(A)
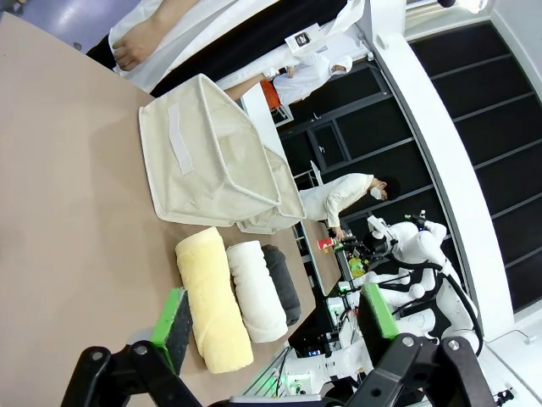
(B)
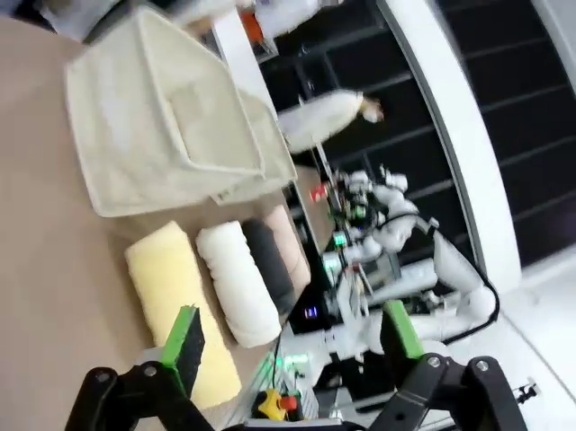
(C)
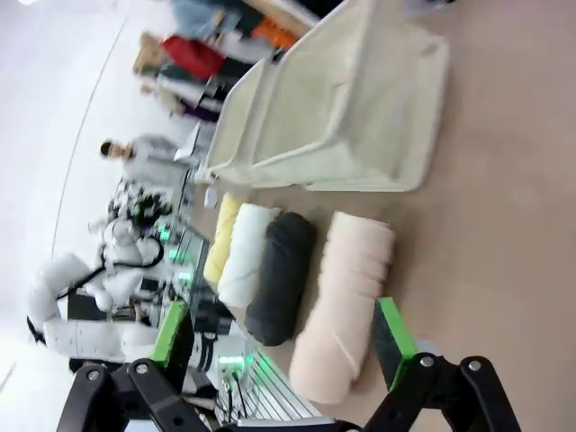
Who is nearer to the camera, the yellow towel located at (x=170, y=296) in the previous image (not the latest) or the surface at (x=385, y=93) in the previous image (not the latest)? The yellow towel located at (x=170, y=296) in the previous image (not the latest), by the look of it.
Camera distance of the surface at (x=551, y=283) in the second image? Roughly 3196 mm.
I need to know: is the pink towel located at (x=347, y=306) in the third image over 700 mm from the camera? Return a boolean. false
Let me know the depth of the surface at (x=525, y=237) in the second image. I'd say 3652 mm.
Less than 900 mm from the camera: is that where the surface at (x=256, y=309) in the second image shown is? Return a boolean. true
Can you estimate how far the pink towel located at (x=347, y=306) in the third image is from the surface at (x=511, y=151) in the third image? Looks like 230 mm.
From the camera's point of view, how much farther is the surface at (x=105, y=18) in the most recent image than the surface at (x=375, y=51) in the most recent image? 3515 mm behind.
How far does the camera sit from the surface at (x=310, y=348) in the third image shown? Close to 342 mm.
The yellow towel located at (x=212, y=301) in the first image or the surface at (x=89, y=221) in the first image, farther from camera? The yellow towel located at (x=212, y=301) in the first image is deeper.
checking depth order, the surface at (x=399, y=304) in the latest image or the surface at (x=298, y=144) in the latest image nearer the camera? The surface at (x=399, y=304) in the latest image is nearer.
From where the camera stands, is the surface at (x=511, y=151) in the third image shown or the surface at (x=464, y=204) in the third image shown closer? The surface at (x=511, y=151) in the third image shown, I think.
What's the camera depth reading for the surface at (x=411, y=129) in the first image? Approximately 4302 mm.
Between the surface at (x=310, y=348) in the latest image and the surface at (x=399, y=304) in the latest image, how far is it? About 111 mm apart.
